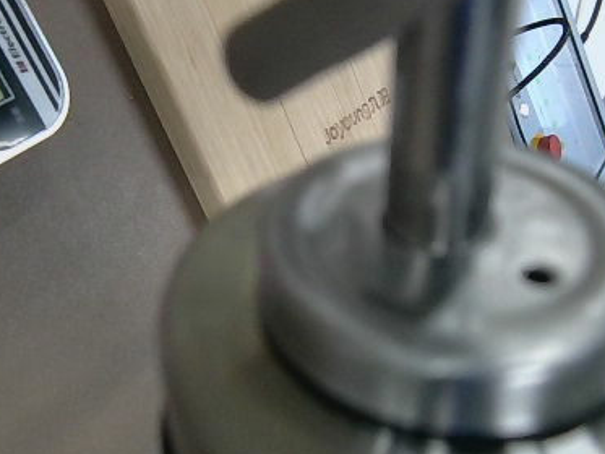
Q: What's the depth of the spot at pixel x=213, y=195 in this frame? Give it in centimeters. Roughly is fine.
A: Looks like 35 centimeters.
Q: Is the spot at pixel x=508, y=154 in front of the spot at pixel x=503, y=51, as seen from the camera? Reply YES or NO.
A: NO
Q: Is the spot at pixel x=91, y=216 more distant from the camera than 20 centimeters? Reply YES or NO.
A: YES
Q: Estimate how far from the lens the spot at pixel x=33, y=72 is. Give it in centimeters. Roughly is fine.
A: 28 centimeters from the camera.
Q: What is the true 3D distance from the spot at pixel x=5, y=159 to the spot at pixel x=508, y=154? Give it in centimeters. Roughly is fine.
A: Close to 22 centimeters.
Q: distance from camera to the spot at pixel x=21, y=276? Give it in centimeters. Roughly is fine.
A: 29 centimeters.
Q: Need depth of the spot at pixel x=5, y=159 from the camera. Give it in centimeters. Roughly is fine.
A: It's about 29 centimeters away.
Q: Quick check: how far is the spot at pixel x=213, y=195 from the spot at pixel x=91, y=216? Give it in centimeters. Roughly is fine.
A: About 6 centimeters apart.
